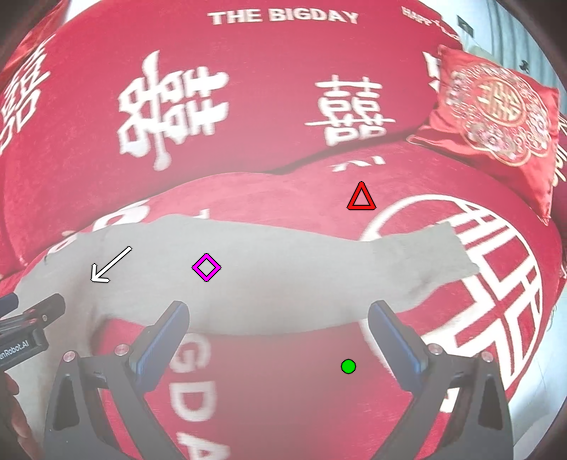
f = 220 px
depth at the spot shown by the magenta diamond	18 centimetres
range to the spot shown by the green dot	12 centimetres
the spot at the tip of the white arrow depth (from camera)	17 centimetres
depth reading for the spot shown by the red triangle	25 centimetres
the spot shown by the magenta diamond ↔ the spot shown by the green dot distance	14 centimetres
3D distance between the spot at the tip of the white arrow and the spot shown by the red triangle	33 centimetres
